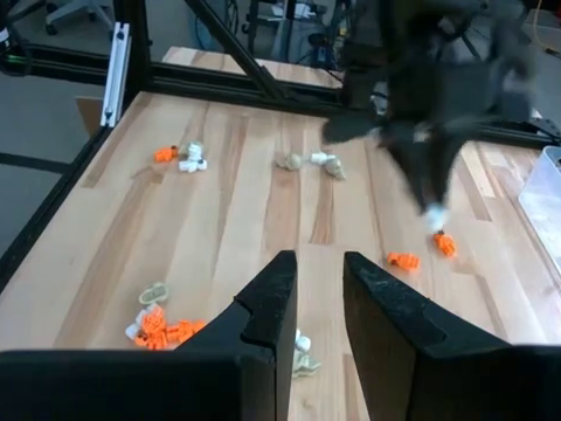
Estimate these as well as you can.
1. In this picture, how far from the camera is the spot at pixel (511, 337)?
381 mm
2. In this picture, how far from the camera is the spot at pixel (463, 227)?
489 mm
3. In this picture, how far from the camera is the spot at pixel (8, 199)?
1446 mm
